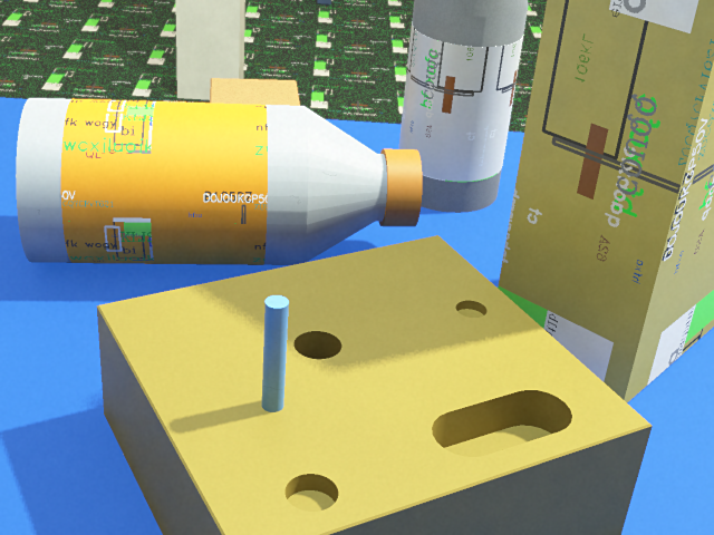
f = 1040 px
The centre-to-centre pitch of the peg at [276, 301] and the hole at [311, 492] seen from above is 3.3cm.
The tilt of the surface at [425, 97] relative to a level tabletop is 90 degrees.
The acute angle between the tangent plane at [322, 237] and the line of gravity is 17 degrees.
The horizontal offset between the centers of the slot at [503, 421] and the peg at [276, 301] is 6.0cm.
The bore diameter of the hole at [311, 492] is 1.3cm.
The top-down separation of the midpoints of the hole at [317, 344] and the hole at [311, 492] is 5.9cm.
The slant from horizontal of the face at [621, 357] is 90 degrees.
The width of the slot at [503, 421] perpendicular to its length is 1.8cm.
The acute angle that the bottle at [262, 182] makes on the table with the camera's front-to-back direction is 82 degrees.
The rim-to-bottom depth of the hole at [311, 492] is 0.5cm.
